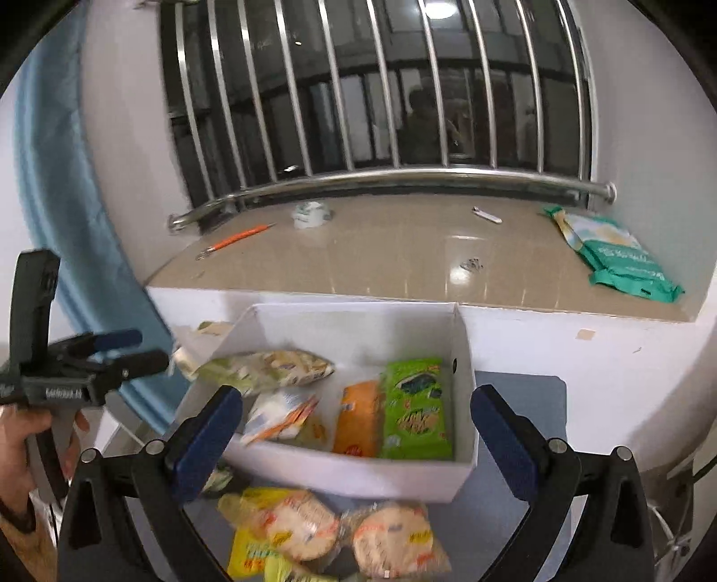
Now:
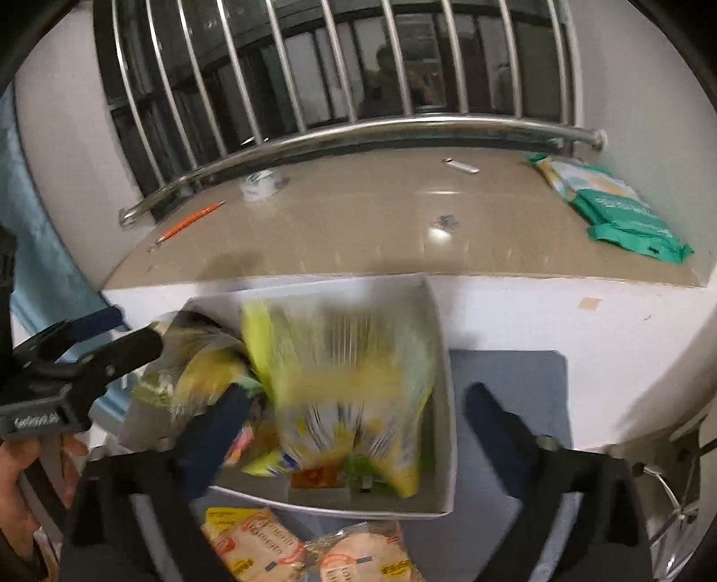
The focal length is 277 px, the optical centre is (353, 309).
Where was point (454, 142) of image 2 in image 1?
[482, 191]
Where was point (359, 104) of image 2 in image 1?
[401, 149]
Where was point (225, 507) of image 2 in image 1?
[262, 488]
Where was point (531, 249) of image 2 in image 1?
[539, 289]
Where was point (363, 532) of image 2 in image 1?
[393, 507]
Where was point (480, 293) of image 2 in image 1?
[496, 322]
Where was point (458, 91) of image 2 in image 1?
[490, 145]
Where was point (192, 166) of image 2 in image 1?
[241, 186]
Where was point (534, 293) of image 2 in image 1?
[539, 324]
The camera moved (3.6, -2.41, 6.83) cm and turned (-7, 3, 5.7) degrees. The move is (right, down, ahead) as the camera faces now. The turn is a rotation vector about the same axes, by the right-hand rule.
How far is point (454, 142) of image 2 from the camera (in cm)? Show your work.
In image 1: (482, 191)
Lens distortion: too large to triangulate
Depth ~ 59.9 cm
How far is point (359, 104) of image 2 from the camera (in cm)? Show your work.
In image 1: (401, 149)
Lens distortion: too large to triangulate
Depth ~ 51.5 cm
